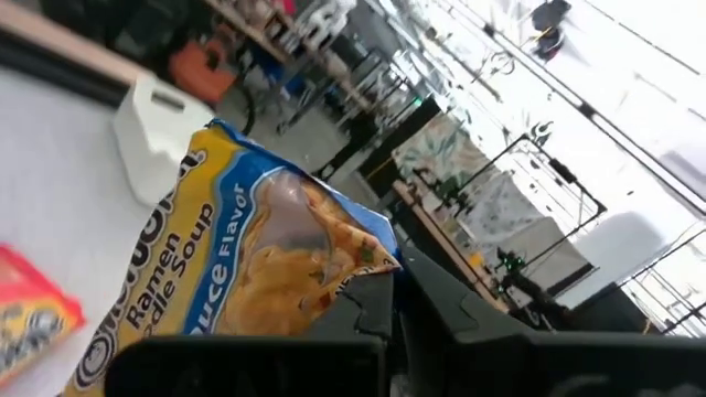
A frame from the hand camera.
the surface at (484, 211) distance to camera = 373 cm
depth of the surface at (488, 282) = 252 cm
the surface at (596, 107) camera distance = 316 cm
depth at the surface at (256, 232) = 11 cm
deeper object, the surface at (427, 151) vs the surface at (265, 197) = The surface at (427, 151)
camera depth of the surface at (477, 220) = 374 cm
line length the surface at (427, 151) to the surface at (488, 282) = 206 cm
